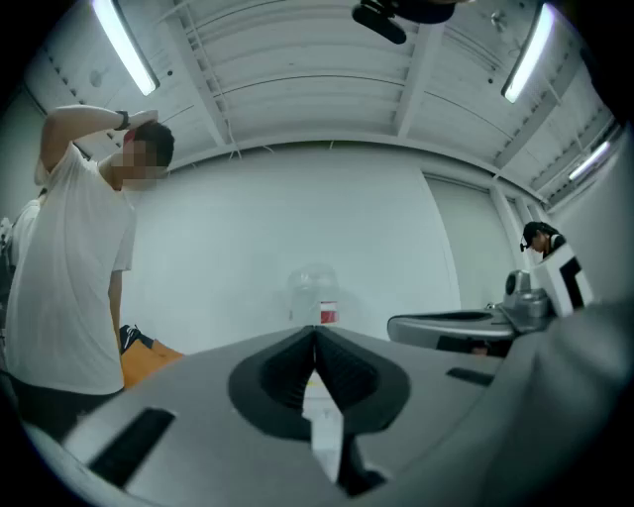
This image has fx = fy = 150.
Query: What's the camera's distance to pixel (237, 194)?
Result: 125.8cm
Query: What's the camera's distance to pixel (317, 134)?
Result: 125.0cm
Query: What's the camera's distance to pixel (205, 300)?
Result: 94.3cm
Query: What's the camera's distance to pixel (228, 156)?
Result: 148.1cm
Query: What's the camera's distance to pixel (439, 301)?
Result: 88.2cm
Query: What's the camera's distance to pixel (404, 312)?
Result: 87.5cm
